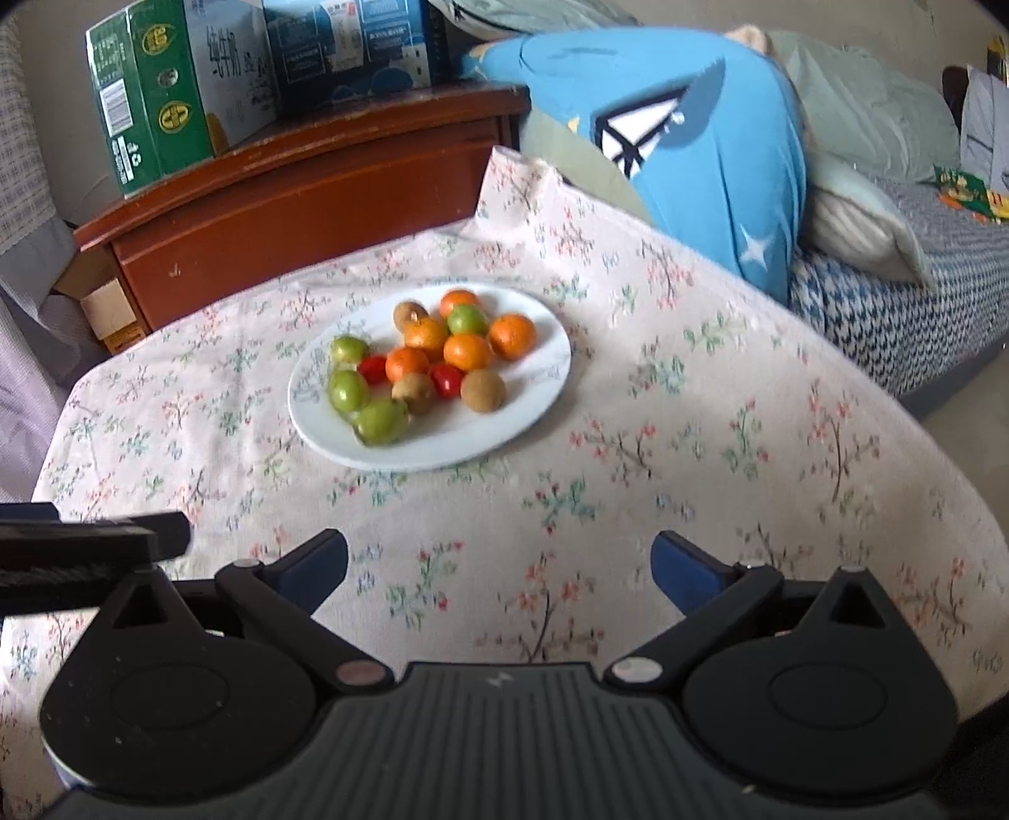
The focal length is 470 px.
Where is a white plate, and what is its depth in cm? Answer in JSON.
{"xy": [453, 434], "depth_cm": 28.4}
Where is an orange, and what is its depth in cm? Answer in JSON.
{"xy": [513, 334], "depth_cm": 31.9}
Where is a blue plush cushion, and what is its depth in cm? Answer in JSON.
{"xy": [695, 115], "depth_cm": 21.2}
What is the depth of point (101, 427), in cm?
34.0
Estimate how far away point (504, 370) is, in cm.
32.5
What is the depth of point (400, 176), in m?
0.426
